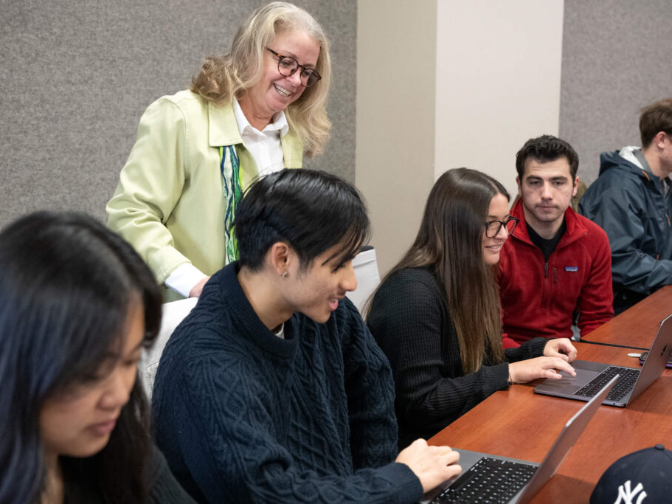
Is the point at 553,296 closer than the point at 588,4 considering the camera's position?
Yes

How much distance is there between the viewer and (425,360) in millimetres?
1688

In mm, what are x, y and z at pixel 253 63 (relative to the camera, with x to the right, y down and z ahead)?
(-202, -463, 1838)

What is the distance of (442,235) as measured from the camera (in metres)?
1.84

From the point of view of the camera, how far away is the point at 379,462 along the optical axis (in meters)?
1.45

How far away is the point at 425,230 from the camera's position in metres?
1.88

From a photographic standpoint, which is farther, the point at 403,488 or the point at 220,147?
the point at 220,147

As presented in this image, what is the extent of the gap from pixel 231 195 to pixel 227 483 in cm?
95

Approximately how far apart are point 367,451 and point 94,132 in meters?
1.58

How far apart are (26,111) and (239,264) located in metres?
1.41

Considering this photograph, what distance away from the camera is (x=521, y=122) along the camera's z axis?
11.3ft

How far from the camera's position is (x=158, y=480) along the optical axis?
0.95 metres

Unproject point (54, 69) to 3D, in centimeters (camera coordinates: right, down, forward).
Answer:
(-89, -57, 237)

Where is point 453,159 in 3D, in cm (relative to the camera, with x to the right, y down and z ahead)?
(51, -40, 324)

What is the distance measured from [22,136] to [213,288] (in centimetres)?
142

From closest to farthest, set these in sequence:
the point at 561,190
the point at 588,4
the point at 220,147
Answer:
the point at 220,147, the point at 561,190, the point at 588,4

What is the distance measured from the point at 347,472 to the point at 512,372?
55 centimetres

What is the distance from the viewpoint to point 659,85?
5.02 meters

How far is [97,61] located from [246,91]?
84 cm

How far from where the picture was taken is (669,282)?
2948 millimetres

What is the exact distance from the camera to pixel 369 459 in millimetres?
1441

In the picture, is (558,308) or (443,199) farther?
(558,308)

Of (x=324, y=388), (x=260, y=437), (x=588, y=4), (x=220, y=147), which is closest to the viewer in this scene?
(x=260, y=437)
